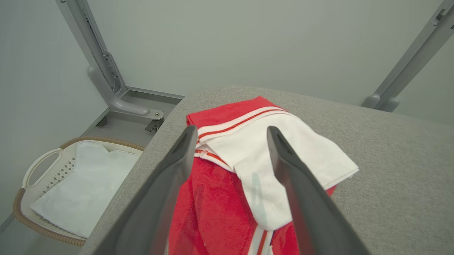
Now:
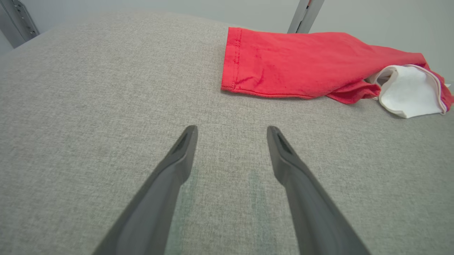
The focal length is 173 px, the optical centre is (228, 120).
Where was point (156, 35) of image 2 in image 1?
hidden
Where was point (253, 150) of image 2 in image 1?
out of view
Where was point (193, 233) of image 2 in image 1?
out of view
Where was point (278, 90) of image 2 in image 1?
out of view
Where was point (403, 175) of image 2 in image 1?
out of view
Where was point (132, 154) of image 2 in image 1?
out of view
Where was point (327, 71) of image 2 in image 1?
out of view
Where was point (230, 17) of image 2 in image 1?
[320, 72]
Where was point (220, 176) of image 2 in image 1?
out of view
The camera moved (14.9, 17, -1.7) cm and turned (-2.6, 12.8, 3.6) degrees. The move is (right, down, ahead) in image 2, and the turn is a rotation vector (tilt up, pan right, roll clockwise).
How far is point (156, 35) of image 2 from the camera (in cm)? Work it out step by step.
In image 1: hidden, so can't triangulate
Estimated depth ≈ 25.3 cm
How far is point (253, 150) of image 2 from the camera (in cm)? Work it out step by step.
In image 1: out of view, so can't triangulate
Estimated depth ≈ 15.0 cm
